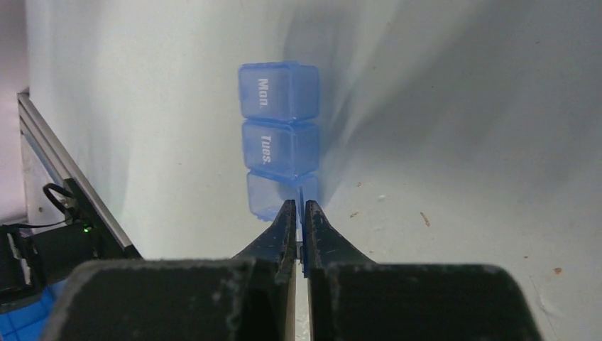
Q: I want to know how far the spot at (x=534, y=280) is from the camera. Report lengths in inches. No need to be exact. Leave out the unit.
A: 5
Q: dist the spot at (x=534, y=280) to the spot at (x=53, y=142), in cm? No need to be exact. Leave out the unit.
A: 56
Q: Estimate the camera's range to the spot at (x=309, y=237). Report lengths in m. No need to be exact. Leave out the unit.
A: 0.10
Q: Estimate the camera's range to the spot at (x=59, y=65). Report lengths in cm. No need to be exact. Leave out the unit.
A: 37
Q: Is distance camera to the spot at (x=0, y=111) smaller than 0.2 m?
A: No
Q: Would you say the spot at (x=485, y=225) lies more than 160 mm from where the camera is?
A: No
